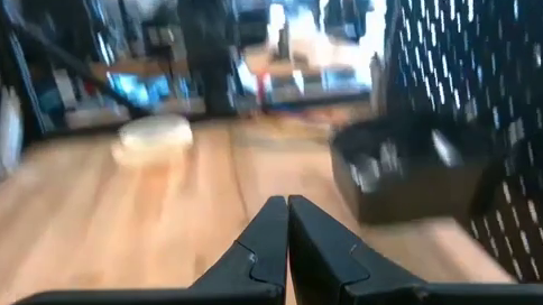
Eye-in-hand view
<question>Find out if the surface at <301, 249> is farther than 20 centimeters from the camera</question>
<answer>nope</answer>
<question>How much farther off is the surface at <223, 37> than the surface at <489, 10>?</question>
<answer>approx. 26.4 centimeters</answer>
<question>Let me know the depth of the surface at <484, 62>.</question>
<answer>approx. 28.6 centimeters</answer>
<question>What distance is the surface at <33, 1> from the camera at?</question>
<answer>approx. 198.1 centimeters</answer>
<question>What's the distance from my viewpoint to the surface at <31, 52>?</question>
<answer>approx. 64.6 centimeters</answer>
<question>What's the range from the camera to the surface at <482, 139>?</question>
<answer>approx. 27.7 centimeters</answer>
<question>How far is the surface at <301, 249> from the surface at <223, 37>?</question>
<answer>approx. 49.8 centimeters</answer>
